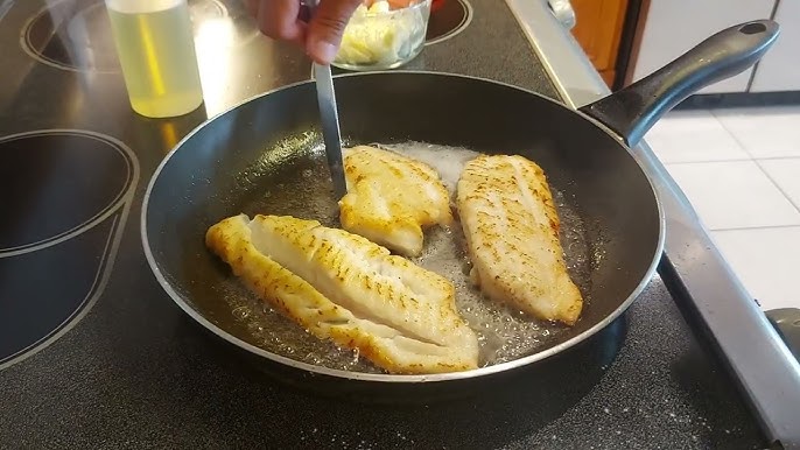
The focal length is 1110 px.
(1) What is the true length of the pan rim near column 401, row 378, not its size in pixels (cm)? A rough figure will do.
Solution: 25 cm
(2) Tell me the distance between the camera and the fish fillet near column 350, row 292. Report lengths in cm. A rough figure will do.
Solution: 61 cm
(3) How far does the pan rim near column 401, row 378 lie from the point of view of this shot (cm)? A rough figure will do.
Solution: 53 cm
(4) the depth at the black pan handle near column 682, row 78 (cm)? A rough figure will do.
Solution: 68 cm
